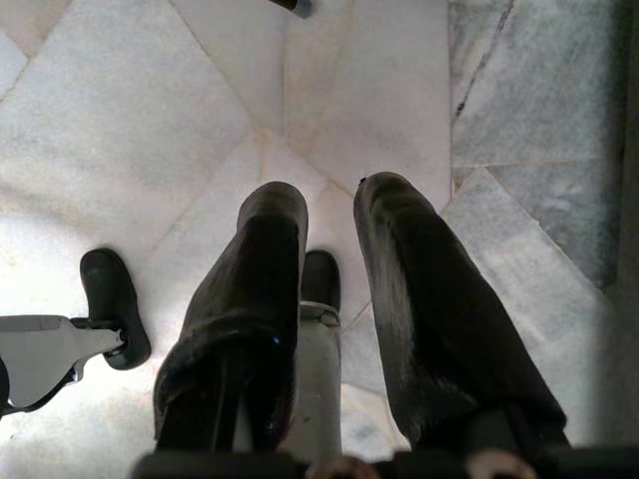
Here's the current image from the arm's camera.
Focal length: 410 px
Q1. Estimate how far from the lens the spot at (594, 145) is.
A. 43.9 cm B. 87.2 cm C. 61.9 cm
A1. C. 61.9 cm

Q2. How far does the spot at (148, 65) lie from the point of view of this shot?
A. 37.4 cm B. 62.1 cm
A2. B. 62.1 cm

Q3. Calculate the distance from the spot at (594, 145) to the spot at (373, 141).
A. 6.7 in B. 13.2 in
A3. B. 13.2 in

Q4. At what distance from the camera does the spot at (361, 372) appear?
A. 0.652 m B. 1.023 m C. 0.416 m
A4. A. 0.652 m

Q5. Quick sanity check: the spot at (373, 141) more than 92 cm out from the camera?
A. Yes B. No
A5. B. No

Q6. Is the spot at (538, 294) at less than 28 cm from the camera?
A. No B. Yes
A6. A. No

